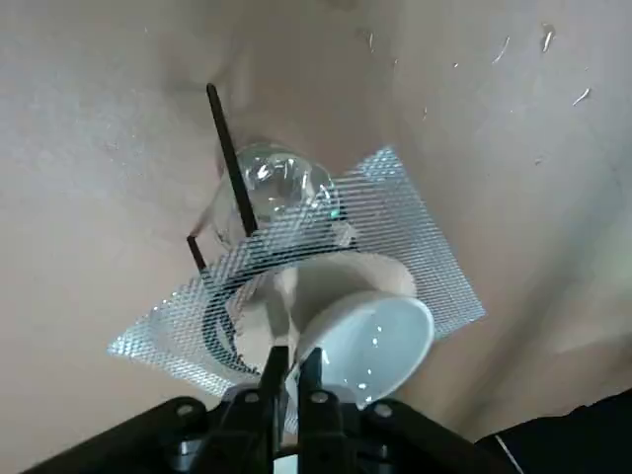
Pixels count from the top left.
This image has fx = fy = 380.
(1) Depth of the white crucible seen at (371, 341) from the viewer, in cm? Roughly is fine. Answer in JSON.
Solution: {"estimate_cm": 16}
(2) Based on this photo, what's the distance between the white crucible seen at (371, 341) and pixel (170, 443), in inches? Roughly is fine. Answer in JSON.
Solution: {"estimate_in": 3}
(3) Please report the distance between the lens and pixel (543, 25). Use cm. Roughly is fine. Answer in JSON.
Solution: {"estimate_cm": 25}
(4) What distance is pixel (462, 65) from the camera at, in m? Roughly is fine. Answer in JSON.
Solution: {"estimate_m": 0.25}
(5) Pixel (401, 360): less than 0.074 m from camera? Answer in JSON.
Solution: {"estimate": false}
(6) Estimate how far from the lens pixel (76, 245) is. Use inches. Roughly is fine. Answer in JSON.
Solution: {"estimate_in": 10}
